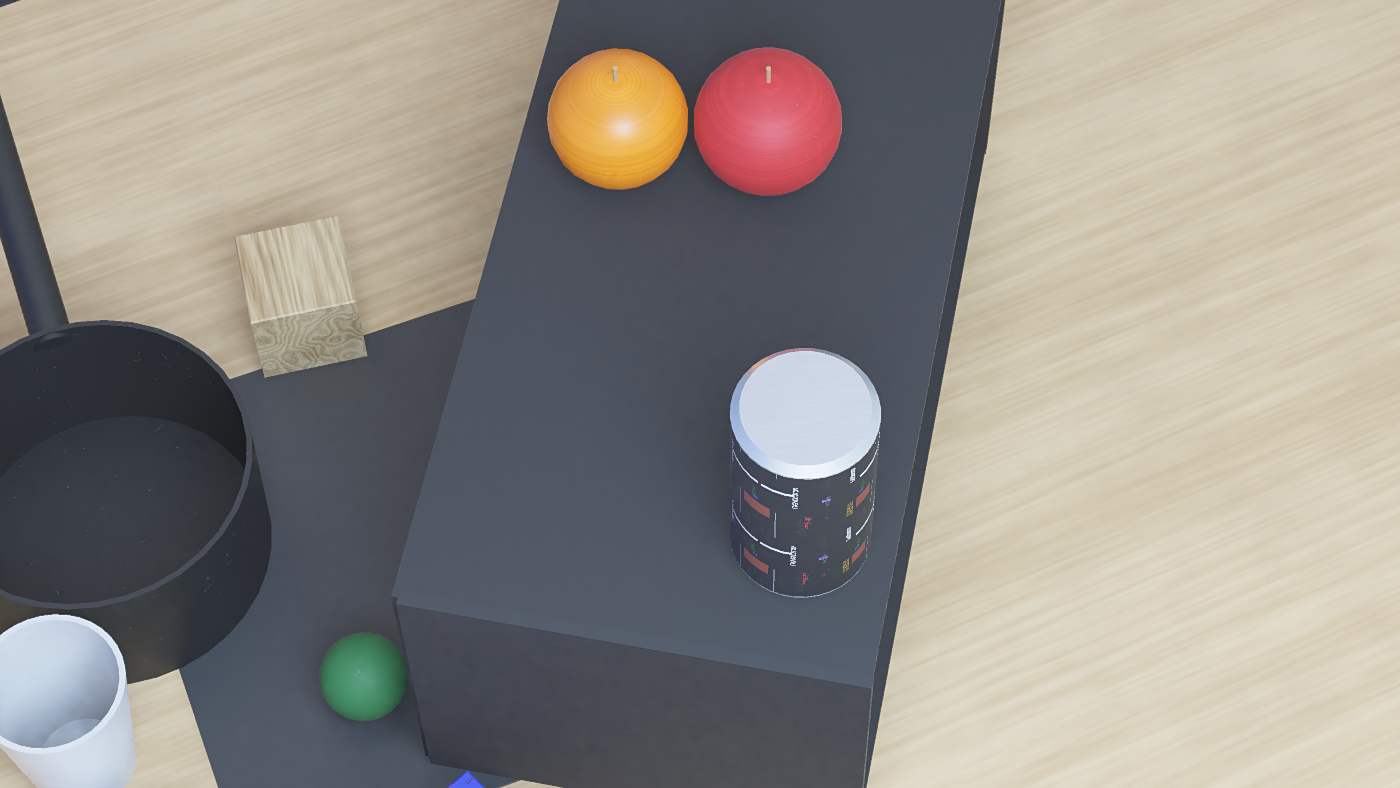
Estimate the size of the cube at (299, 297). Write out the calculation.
Real size: about 8.0 cm
Edges: (285, 226), (314, 366)
Size in the image = sqrt((314 - 285)^2 + (366 - 226)^2) = 143 px
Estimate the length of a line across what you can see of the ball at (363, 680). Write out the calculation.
Real size: about 4.4 cm
Edges: (363, 633), (363, 720)
Size in the image = 720 - 633 = 87 px
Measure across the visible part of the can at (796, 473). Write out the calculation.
Real size: about 6.4 cm
Edges: (730, 473), (876, 473)
Size in the image = 876 - 730 = 146 px
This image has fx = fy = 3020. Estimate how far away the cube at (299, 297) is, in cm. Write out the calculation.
Distance = focal length * real size / size in the image = 3020 * 8.0 / 143 = 169.0 cm
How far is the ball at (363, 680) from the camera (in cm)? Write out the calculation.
Distance = focal length * real size / size in the image = 3020 * 4.4 / 87 = 152.7 cm
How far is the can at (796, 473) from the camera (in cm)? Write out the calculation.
Distance = focal length * real size / size in the image = 3020 * 6.4 / 146 = 132.4 cm
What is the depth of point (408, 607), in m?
1.407
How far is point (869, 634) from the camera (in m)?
1.397
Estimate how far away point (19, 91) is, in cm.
178.9
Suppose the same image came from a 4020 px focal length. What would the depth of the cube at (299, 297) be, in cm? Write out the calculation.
Distance = focal length * real size / size in the image = 4020 * 8.0 / 143 = 224.9 cm
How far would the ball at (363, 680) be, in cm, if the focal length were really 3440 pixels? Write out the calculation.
Distance = focal length * real size / size in the image = 3440 * 4.4 / 87 = 174.0 cm
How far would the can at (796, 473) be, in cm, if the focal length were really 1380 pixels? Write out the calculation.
Distance = focal length * real size / size in the image = 1380 * 6.4 / 146 = 60.5 cm
